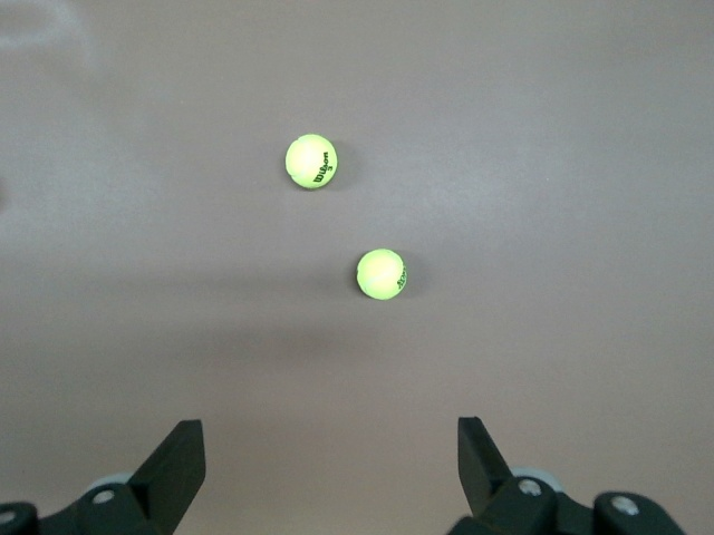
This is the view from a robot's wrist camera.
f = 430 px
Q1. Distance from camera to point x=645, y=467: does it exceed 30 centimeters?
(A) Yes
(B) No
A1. (A)

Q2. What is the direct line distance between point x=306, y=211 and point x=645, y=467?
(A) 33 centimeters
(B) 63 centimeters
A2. (B)

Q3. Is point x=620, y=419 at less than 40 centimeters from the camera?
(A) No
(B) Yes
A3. (A)

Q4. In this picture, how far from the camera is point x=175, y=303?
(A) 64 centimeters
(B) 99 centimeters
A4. (A)

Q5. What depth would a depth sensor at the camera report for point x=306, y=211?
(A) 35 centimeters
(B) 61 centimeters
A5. (B)

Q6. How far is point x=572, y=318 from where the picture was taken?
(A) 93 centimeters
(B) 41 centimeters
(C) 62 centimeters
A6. (C)

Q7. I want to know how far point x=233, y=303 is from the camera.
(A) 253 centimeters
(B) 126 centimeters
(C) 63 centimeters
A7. (C)

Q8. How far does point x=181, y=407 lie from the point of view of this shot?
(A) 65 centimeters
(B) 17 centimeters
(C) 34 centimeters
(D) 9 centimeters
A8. (A)

